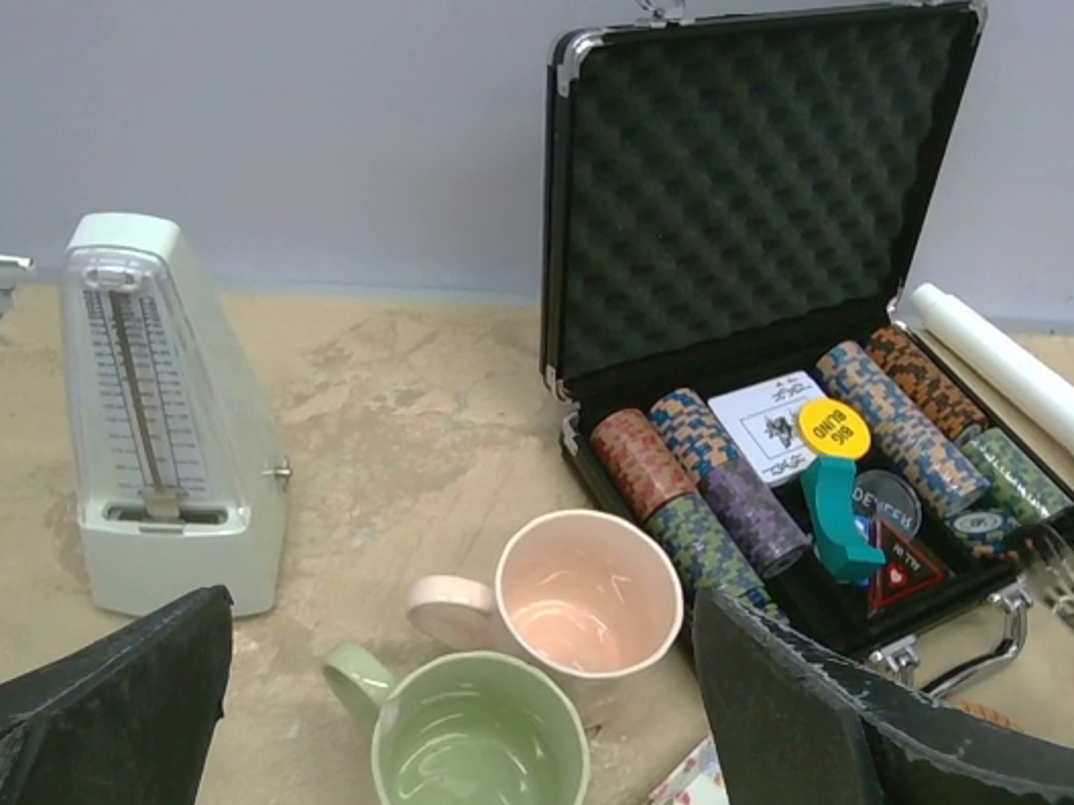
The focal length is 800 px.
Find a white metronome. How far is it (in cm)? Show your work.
Position in the image: (180, 460)
Endpoints: (71, 423), (268, 406)
Apparent span = sqrt((268 - 71)^2 + (423 - 406)^2) = 198 px
Physical span: about 9.5 cm
Depth = focal length * physical span / apparent span = 800 * 9.5 / 198 = 38.4 cm
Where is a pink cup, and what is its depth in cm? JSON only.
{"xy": [582, 602], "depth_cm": 43.5}
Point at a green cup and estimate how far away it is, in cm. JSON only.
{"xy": [479, 742], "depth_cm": 39.0}
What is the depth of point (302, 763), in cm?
38.7
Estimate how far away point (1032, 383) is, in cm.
58.3
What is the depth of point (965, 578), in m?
0.463
